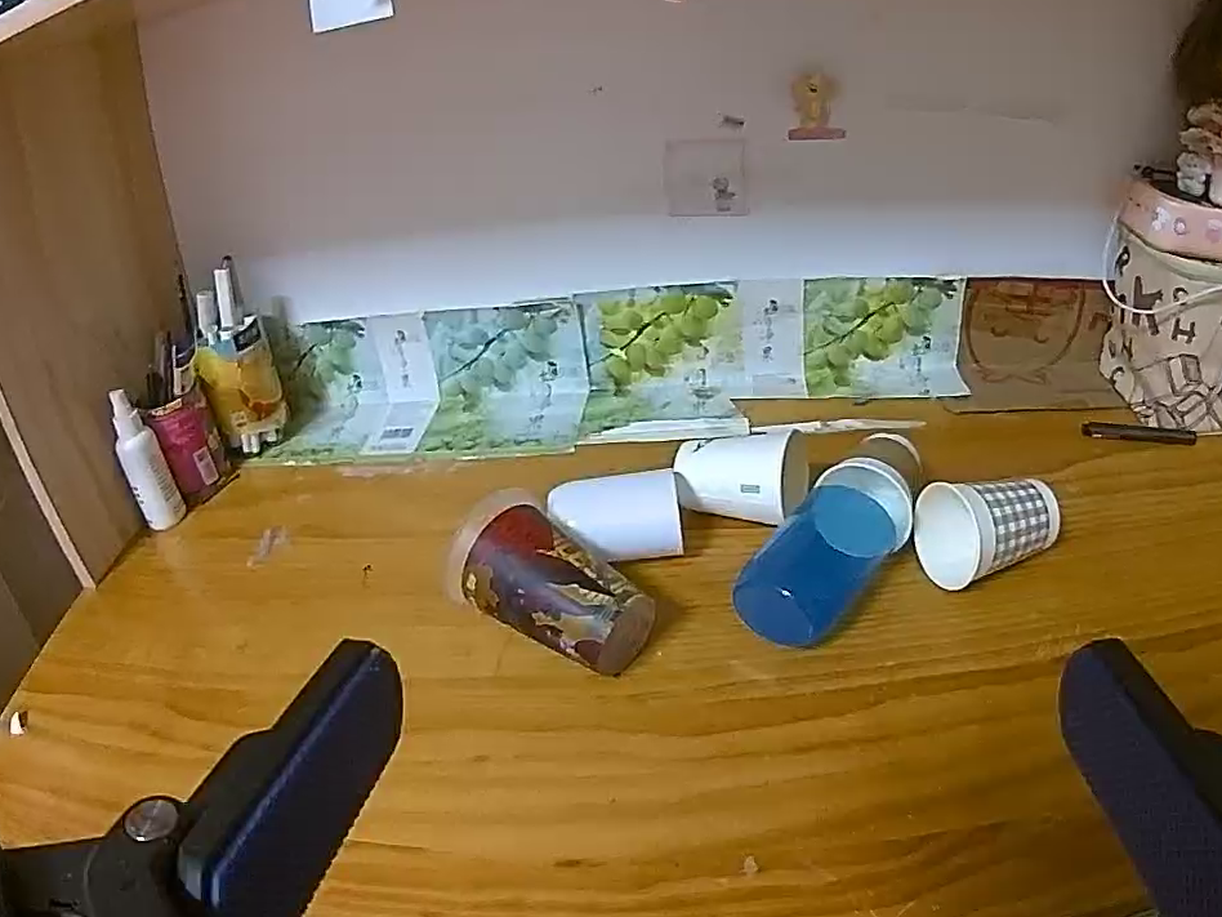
The range from the camera to the blue cup near (824, 556) is 0.48 m.
From the image, the width of the blue cup near (824, 556) is estimated at 0.07 m.
The range from the camera to the printed cup near (975, 533) is 0.48 m.
